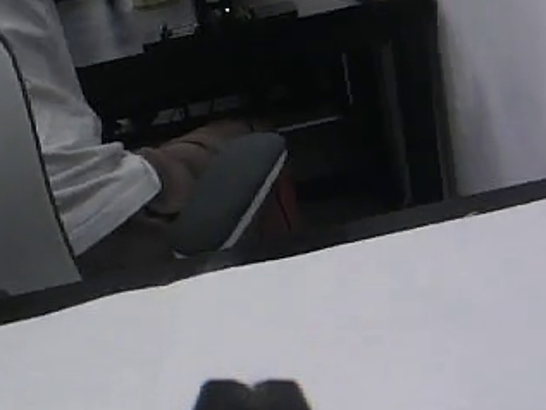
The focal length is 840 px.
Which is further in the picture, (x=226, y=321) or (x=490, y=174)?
(x=490, y=174)

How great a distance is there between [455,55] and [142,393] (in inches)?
37.96

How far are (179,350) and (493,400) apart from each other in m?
0.194

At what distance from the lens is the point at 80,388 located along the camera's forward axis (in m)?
0.503

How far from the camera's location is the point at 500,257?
54.2 centimetres

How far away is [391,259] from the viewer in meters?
0.568

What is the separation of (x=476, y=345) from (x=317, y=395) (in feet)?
0.300

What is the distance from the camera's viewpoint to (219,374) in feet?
1.595

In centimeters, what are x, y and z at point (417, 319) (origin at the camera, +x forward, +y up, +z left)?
(49.6, -6.7, -8.5)

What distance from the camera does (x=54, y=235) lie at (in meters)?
0.834

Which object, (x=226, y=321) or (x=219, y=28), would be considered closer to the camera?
(x=226, y=321)

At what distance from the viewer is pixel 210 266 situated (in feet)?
2.002

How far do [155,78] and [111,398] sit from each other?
97.1 centimetres

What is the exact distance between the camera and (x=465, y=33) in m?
1.225

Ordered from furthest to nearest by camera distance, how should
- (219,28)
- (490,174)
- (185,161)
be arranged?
(219,28) > (490,174) > (185,161)

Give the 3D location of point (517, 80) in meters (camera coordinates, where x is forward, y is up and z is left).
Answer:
(1.024, 0.151, -0.295)

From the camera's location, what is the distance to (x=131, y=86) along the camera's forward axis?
4.594ft

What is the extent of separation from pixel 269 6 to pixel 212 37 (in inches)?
6.21

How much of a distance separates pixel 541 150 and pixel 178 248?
17.26 inches

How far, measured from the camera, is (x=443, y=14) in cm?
133.4

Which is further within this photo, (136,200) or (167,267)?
(136,200)

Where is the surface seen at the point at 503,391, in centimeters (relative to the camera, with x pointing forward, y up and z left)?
(42.4, -9.4, -11.5)

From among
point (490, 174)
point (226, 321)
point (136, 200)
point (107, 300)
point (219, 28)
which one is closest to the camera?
point (226, 321)
